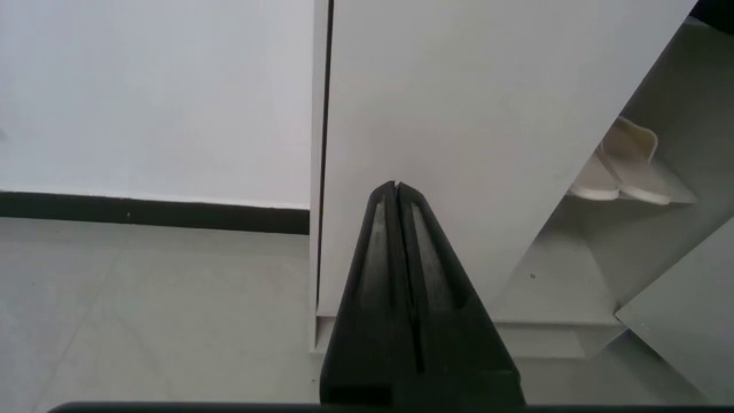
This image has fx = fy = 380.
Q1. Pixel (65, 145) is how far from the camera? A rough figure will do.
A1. 62 cm

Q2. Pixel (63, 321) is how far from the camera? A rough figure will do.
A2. 60 cm

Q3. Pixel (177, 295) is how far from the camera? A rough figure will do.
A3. 65 cm

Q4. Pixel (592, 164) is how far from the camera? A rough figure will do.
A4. 46 cm

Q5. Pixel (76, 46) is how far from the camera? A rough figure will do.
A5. 51 cm

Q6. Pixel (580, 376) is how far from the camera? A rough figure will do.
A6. 64 cm

